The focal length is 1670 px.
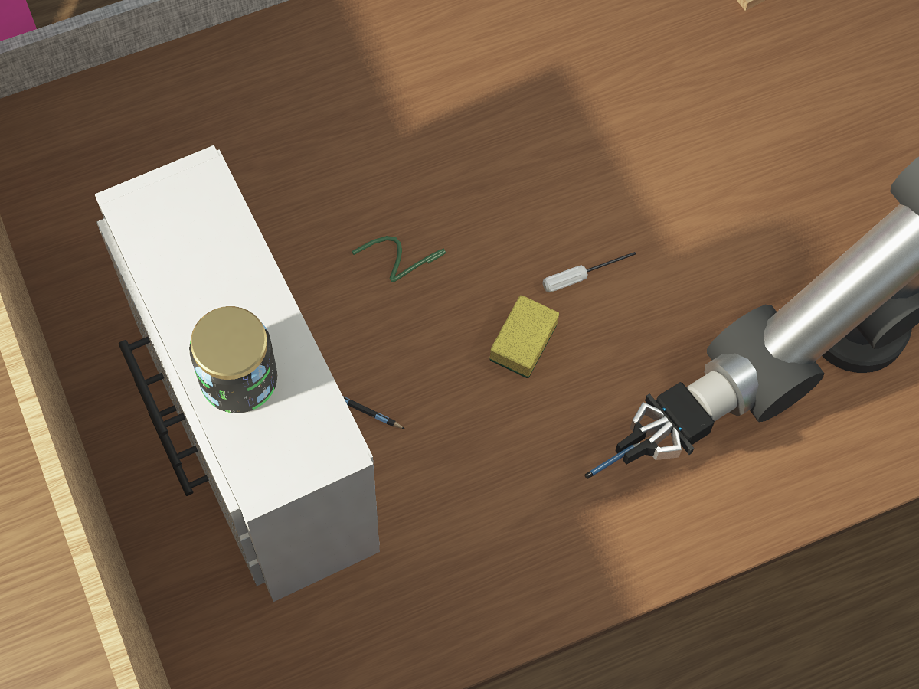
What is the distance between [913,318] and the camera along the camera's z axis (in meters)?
2.215

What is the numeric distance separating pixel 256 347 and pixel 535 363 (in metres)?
0.608

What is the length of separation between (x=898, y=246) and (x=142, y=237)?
36.31 inches

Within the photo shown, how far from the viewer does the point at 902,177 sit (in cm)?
203.8

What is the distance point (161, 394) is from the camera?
2.297 metres

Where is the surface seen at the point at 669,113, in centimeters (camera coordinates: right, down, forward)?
(31.3, -34.4, 248.5)

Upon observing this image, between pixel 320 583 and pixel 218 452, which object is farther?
pixel 320 583

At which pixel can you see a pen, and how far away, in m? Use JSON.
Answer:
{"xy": [609, 462], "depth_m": 2.152}

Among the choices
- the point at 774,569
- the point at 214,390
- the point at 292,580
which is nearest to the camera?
the point at 214,390

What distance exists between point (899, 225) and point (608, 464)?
472mm

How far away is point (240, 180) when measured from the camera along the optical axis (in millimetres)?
2426

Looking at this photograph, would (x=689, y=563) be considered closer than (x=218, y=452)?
No

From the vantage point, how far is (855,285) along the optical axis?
2.100 m

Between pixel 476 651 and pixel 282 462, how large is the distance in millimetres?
459

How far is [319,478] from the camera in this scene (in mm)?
1866

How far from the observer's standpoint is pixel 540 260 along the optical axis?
2.388 meters

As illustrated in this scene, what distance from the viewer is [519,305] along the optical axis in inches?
91.19

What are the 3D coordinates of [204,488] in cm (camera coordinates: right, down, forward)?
(-34.4, 19.4, 224.7)
